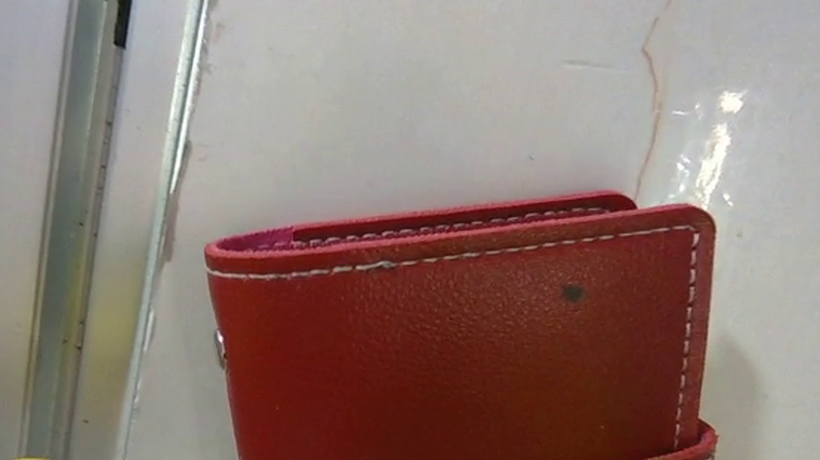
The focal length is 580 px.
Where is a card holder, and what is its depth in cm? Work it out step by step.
Location: (450, 401)
Edge pixels: (232, 417), (699, 414)
Size in pixels = √((699 − 232)² + (417 − 414)²) = 467 px
True size ≈ 7.5 cm
Distance = focal length × true size / size in pixels = 580 × 7.5 / 467 = 9.3 cm
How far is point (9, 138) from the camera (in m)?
0.093
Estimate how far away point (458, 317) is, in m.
0.083
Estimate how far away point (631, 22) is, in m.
0.093
